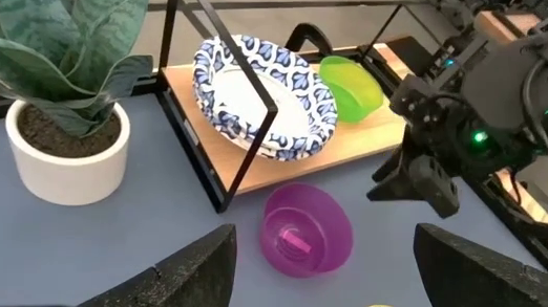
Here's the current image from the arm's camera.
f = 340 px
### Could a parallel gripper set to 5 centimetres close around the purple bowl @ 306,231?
No

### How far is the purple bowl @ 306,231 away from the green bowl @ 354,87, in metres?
It comes to 0.272 metres.

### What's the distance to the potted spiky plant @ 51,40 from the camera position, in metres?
0.245 metres from the camera.

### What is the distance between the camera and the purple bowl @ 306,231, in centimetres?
It's about 44.9 centimetres away.

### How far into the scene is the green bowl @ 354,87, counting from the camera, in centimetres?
The depth is 57.6 centimetres.

